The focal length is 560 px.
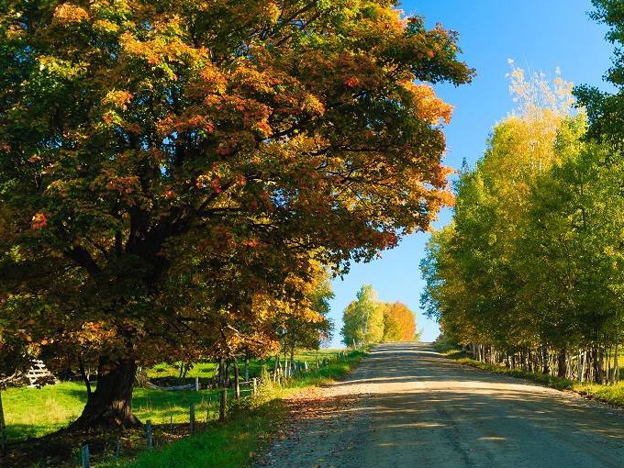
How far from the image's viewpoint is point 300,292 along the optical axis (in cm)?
2029

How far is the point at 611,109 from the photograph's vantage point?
47.2ft

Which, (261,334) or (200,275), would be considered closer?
(200,275)

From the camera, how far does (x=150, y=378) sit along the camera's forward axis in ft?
154

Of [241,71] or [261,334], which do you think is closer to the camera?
[241,71]

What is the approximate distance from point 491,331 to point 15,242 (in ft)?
102

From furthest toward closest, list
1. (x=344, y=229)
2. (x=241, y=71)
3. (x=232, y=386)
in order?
(x=232, y=386)
(x=344, y=229)
(x=241, y=71)

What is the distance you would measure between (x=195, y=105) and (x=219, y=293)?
7.31m

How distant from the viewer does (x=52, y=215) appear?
45.3 ft

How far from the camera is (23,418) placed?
28895 mm

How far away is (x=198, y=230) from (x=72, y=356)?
4.48 meters

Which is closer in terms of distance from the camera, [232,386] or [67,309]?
[67,309]

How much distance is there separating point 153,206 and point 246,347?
377 inches

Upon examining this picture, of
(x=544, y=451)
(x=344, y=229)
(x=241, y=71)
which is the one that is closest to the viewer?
(x=544, y=451)

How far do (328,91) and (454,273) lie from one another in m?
38.0

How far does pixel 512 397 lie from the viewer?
19308mm

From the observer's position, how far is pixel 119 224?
14369mm

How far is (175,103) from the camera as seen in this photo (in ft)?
48.1

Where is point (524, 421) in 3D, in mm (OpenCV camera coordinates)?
(5388, 4722, 14007)

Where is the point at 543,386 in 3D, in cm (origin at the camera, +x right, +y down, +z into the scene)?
(1074, 705, 2538)

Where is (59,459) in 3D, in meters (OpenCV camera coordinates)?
(-6.83, 6.17, 17.68)

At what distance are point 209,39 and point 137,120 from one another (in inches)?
117

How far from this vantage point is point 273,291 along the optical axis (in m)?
18.8
